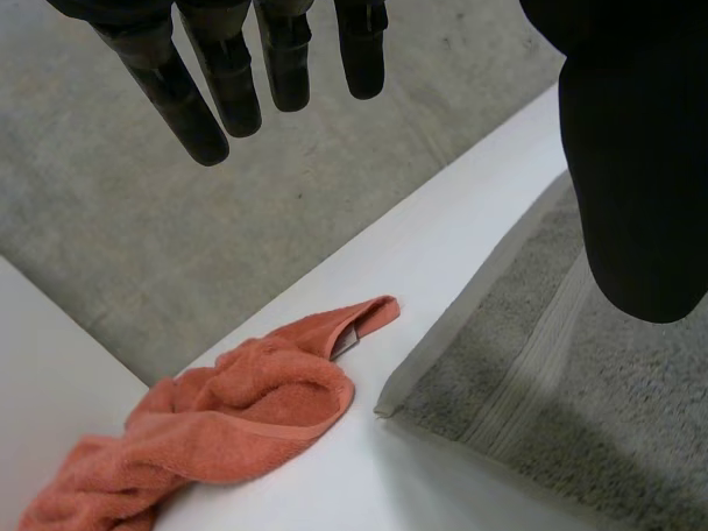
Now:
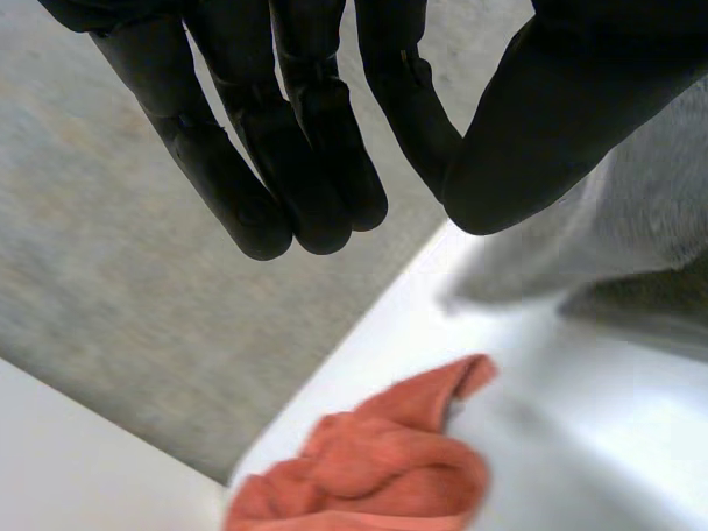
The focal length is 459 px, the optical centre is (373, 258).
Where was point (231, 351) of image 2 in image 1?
[185, 267]
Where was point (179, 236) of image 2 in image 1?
[154, 145]
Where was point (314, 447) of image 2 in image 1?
[223, 359]
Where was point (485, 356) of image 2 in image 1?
[390, 298]
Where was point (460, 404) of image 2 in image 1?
[357, 338]
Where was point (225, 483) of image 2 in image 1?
hidden
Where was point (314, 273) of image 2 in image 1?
[280, 209]
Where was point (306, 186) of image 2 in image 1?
moved
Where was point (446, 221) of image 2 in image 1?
[422, 186]
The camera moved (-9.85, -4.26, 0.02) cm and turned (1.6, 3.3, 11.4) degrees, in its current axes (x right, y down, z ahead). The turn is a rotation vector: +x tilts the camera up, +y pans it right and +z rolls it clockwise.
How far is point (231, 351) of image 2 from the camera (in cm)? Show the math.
Same point in image 1: (185, 267)
Lens distortion: small
Corrected for the turn = (185, 267) rotated by (-1.6, -3.3, -11.4) degrees = (160, 321)
Disparity in x = 160 - 231 = -71 px
Pixels from centre = 160 - 373 = -213 px
Depth = (focal length * move right - pixels from centre * move ahead) / disparity = (459 * (-9.85) - (-213) * 0.02) / (-71) = (-4521.15 - (-4.26)) / (-71) = -4516.89 / (-71) = 63.6 cm
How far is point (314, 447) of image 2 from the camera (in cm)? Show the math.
Same point in image 1: (223, 359)
Lens distortion: small
Corrected for the turn = (223, 359) rotated by (-1.6, -3.3, -11.4) degrees = (217, 406)
Disparity in x = 217 - 314 = -97 px
Pixels from centre = 217 - 373 = -156 px
Depth = (focal length * move right - pixels from centre * move ahead) / disparity = (459 * (-9.85) - (-156) * 0.02) / (-97) = (-4521.15 - (-3.12)) / (-97) = -4518.03 / (-97) = 46.6 cm
